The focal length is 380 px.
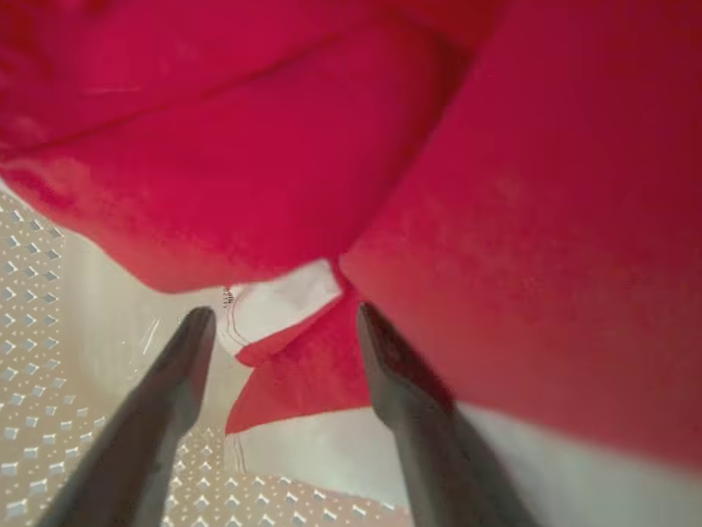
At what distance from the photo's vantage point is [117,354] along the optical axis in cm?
21.0

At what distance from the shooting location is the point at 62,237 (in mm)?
203

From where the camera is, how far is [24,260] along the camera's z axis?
7.45 inches

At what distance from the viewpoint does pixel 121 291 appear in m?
0.21

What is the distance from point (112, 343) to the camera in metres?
0.21
